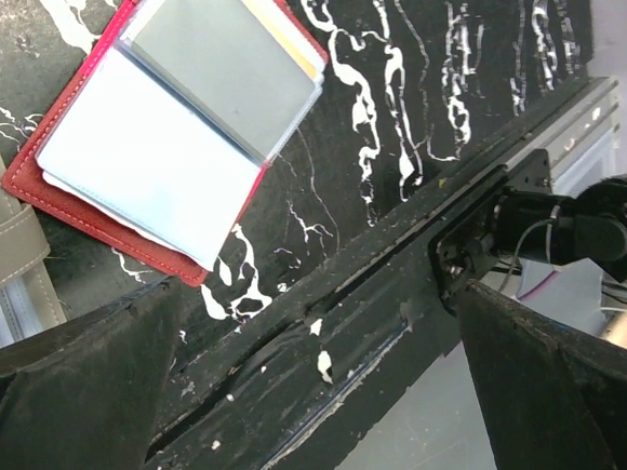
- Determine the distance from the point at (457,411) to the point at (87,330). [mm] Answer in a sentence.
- As the crow flies, the point at (457,411) to the point at (87,330) is 436 mm.
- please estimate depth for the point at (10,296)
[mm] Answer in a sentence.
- Measured from the camera, the point at (10,296) is 190 mm away.
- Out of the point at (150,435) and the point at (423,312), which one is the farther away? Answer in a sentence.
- Between the point at (150,435) and the point at (423,312), the greater distance from the camera belongs to the point at (423,312).
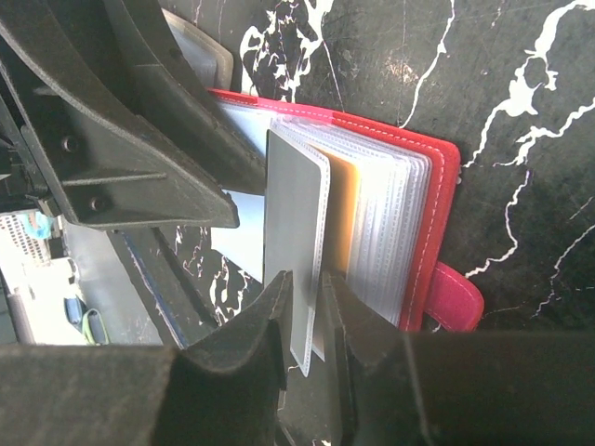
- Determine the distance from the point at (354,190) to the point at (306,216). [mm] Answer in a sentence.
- As the crow flies, the point at (354,190) to the point at (306,216) is 23 mm.
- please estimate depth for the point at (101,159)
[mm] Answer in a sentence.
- Measured from the camera, the point at (101,159) is 179 mm away.
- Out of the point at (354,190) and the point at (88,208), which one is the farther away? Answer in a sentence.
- Between the point at (354,190) and the point at (88,208), the greater distance from the camera belongs to the point at (88,208).
